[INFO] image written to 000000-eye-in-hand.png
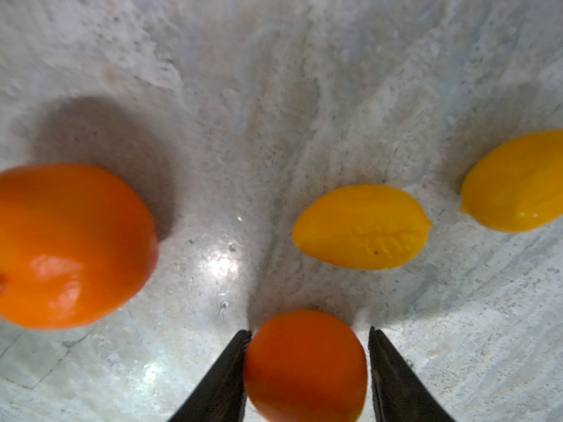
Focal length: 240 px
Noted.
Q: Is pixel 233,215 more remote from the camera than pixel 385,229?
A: Yes.
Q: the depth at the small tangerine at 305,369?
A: 7.3cm.
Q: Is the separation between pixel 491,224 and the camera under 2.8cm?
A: No.
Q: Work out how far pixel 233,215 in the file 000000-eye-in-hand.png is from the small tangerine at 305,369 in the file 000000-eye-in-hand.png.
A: 5.1cm.
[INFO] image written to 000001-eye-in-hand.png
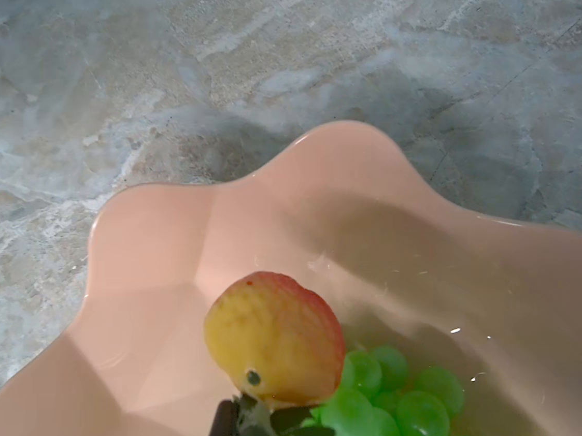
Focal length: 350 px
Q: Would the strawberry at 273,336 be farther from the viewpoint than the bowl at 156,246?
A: No.
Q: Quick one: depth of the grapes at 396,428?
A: 13.8cm.
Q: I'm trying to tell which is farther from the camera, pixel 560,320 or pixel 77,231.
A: Pixel 77,231.
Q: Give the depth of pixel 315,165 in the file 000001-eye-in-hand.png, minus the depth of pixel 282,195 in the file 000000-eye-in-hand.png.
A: 6.5cm.
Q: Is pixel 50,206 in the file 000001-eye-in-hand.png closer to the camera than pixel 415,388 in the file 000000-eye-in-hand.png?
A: No.
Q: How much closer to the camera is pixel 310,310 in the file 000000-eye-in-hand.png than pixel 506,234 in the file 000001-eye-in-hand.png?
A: 4.7cm.
